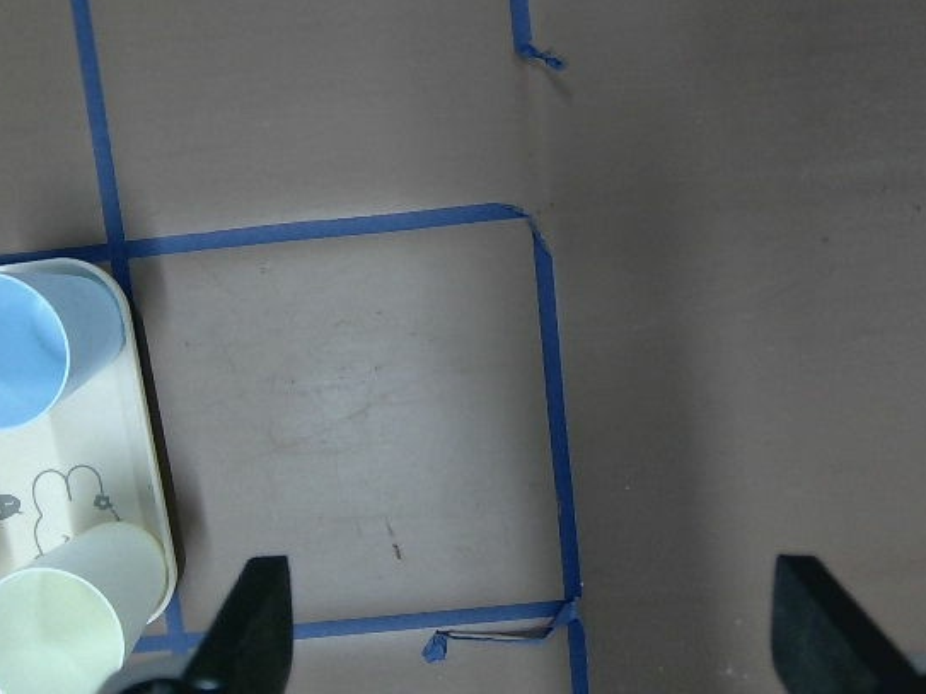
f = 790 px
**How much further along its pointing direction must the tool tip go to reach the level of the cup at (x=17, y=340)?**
Around 275 millimeters to go.

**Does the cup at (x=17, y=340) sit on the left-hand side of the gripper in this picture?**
Yes

